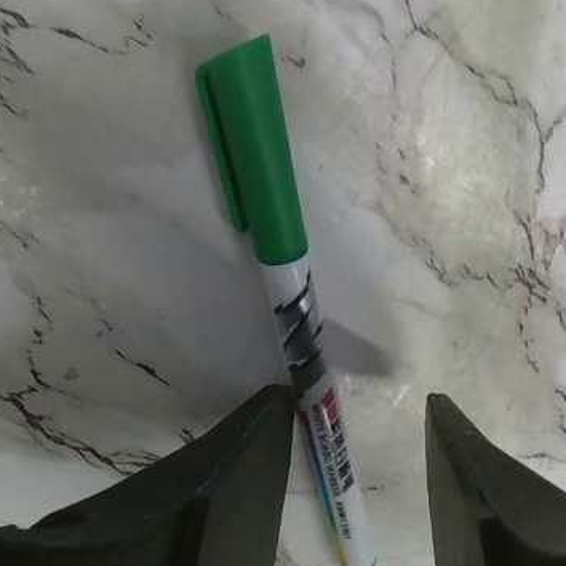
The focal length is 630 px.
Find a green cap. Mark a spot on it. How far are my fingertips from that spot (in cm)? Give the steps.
Where the fingertips would meet: at (351, 408), depth ≈ 14.9 cm
Green cap: at (237, 82), depth ≈ 11.1 cm
Forward = object depth - fingertip depth = 11.1 - 14.9 = -3.8 cm
Right of the fingertips ≈ -1.9 cm
Down from the fingertips ≈ -6.2 cm
Straight-line distance = √(forward² + right² + down²) = √((-3.8)² + (-1.9)² + (-6.2)²) = 7.5 cm
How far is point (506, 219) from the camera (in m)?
0.15
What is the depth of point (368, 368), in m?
0.16
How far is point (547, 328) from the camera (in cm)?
17.1
